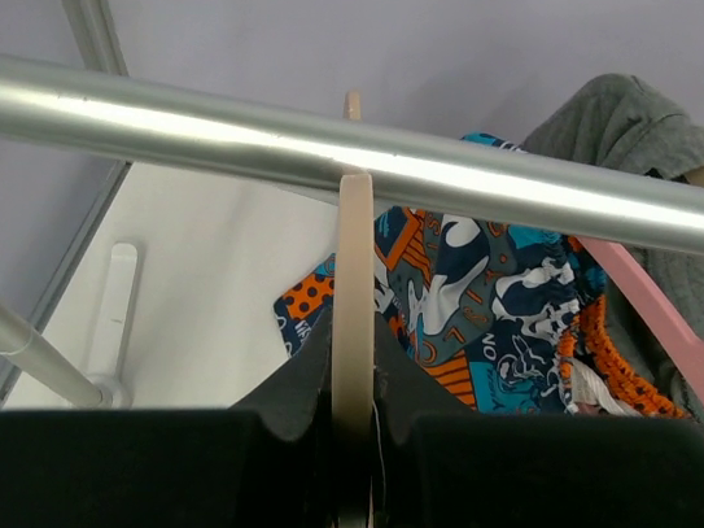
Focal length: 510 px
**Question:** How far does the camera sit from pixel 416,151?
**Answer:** 5.1 inches

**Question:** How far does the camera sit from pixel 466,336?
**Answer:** 16.1 inches

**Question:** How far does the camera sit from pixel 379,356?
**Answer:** 4.1 inches

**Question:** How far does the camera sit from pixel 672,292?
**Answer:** 12.2 inches

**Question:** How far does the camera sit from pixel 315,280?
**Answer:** 24.5 inches

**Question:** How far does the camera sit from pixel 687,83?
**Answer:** 17.2 inches

